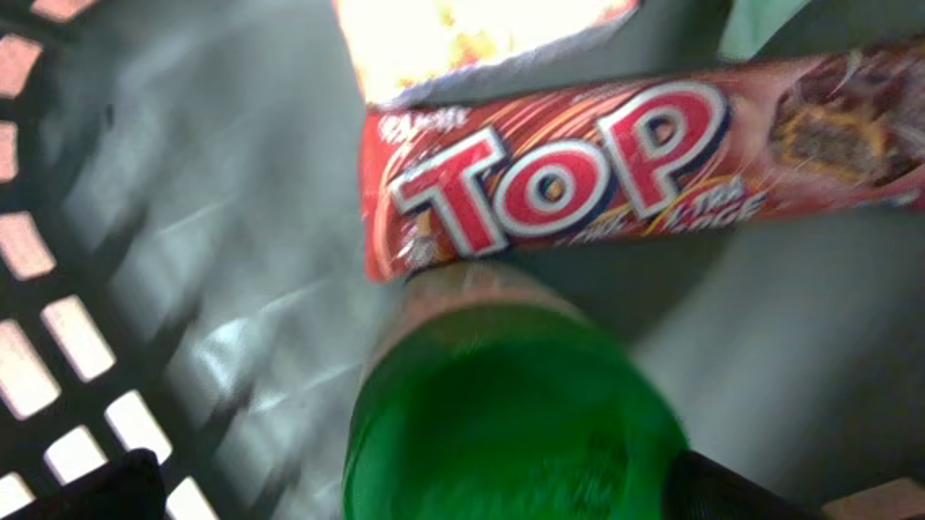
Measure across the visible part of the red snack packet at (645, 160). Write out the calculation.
Real span ≈ 4.2 cm
Edge pixels: (636, 82), (655, 232)
Apparent span = sqrt((655 - 636)^2 + (232 - 82)^2) = 151 px
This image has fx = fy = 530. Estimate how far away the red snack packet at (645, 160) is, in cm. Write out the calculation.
Depth = focal length * real span / apparent span = 530 * 4.2 / 151 = 14.7 cm
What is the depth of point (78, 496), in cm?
7.6
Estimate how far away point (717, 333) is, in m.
0.169
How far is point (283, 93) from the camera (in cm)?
16.3
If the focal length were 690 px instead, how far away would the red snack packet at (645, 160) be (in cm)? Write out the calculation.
Depth = focal length * real span / apparent span = 690 * 4.2 / 151 = 19.2 cm
